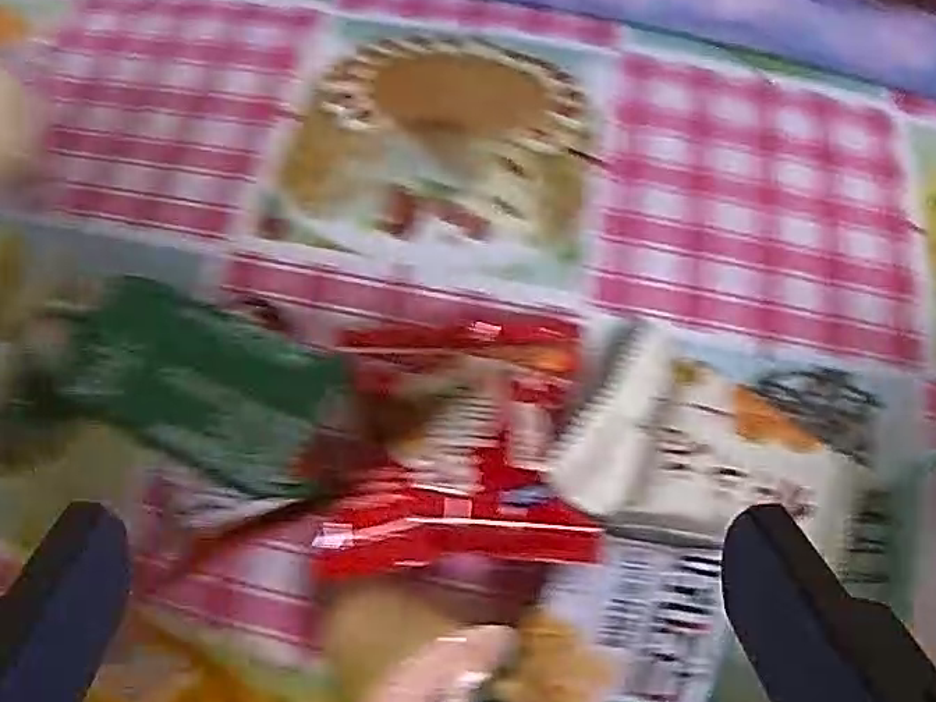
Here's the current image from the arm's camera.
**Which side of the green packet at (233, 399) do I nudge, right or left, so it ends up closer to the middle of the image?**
left

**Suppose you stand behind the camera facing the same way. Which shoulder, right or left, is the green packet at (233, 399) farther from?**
right

